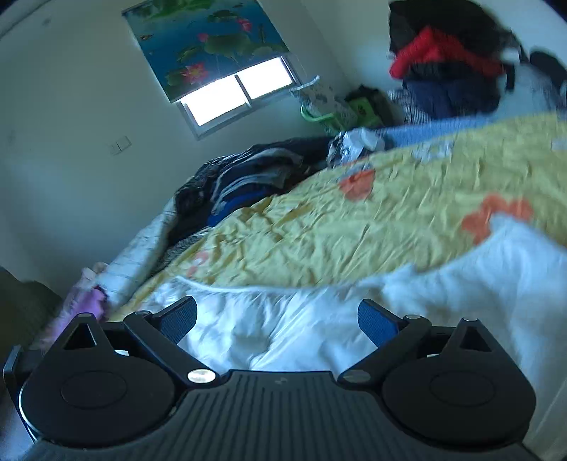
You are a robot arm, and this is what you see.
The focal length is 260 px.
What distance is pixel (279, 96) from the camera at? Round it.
approx. 212 centimetres
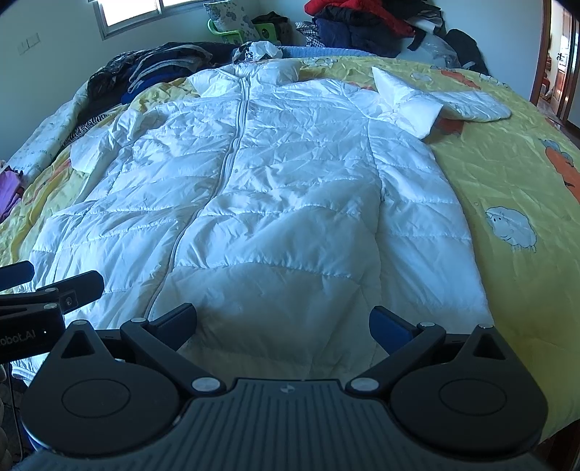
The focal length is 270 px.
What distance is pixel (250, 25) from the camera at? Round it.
approx. 174 centimetres
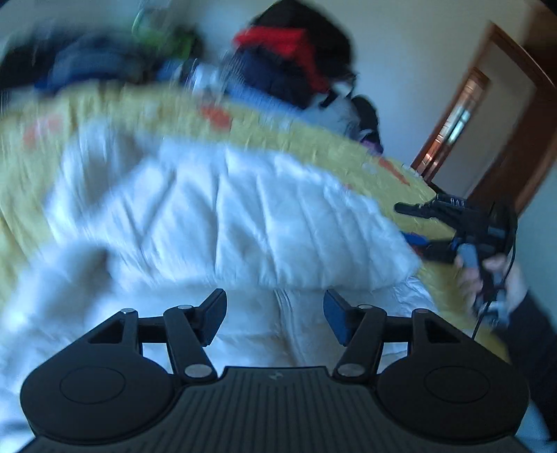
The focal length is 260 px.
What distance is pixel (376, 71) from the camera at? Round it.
approx. 172 centimetres
